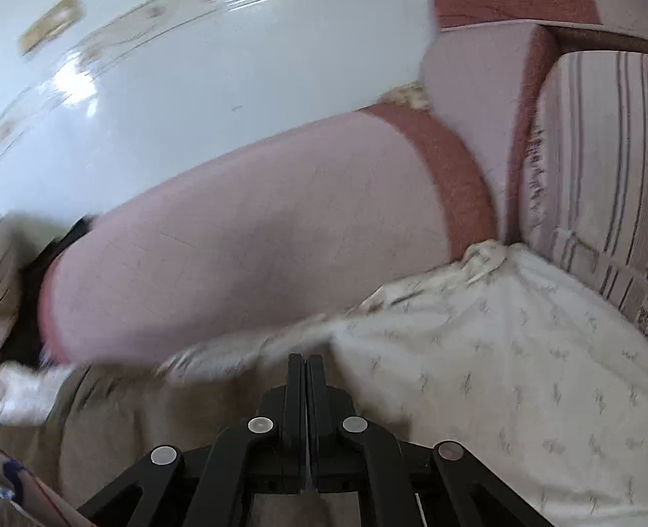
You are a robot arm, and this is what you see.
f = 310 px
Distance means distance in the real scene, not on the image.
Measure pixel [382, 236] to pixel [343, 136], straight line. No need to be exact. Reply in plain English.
Pixel [343, 136] lies at a distance from pixel [382, 236] of about 170 mm.

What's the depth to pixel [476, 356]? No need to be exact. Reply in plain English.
As far as I can tell, pixel [476, 356] is 294 mm from the camera.

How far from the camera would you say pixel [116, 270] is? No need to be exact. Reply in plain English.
From the viewpoint of this photo, pixel [116, 270] is 389 mm away.

